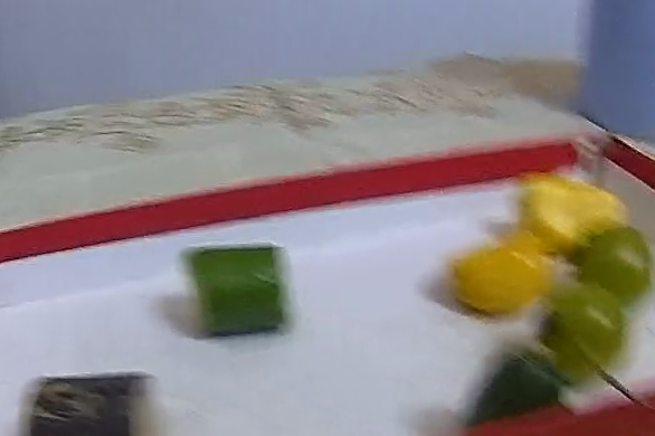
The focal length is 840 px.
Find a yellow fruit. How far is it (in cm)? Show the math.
Pixel: (503, 276)
Edge pixels: (489, 244), (513, 314)
Span in the image = sqrt((513 - 489)^2 + (314 - 244)^2) = 74 px
Physical span ≈ 2.9 cm
Distance from the camera = focal length * physical span / span in the image = 840 * 2.9 / 74 = 32.9 cm
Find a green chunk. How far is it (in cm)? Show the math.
Pixel: (236, 281)
Edge pixels: (232, 247), (241, 334)
Span in the image = sqrt((241 - 232)^2 + (334 - 247)^2) = 87 px
Physical span ≈ 3.2 cm
Distance from the camera = focal length * physical span / span in the image = 840 * 3.2 / 87 = 30.9 cm
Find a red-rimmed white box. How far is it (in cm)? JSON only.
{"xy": [322, 433], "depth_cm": 26.8}
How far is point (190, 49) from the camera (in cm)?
126.5
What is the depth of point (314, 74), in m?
1.264
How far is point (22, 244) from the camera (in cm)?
35.5
